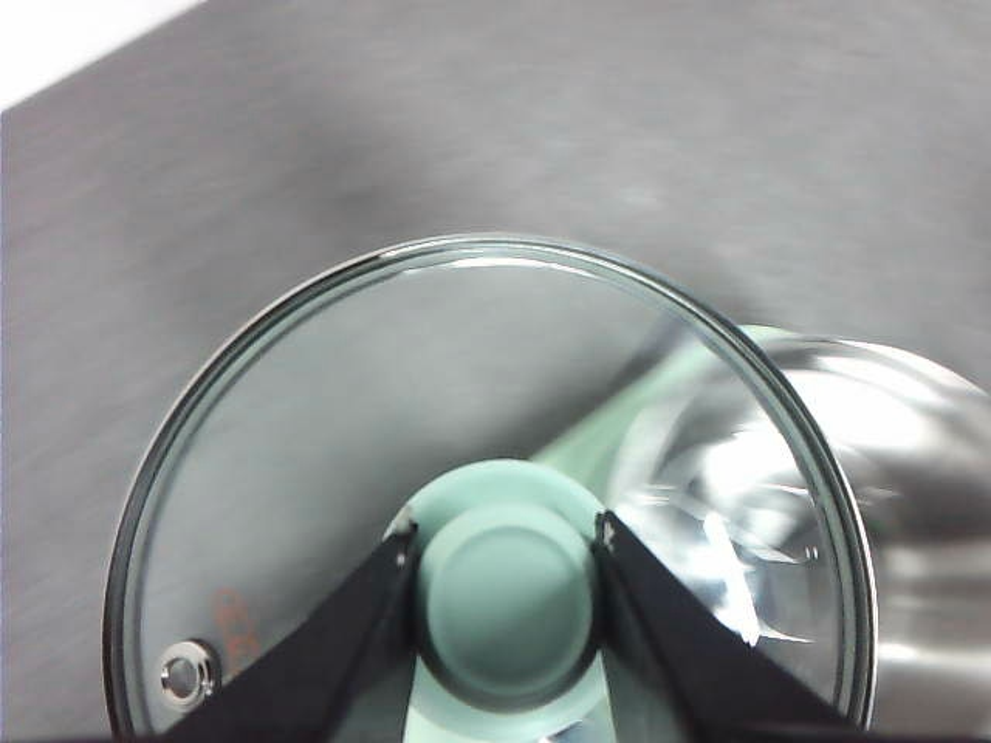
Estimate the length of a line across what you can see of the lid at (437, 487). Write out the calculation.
Actual size ≈ 14.9 cm
Edges: (133, 487), (844, 487)
Apparent size = 844 - 133 = 711 px
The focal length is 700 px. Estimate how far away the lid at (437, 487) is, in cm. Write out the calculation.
Distance = focal length * actual size / apparent size = 700 * 14.9 / 711 = 14.7 cm
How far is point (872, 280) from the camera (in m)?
0.41
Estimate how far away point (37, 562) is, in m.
0.36
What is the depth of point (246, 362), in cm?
15.1
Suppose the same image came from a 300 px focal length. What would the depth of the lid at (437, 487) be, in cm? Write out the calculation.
Distance = focal length * actual size / apparent size = 300 * 14.9 / 711 = 6.3 cm
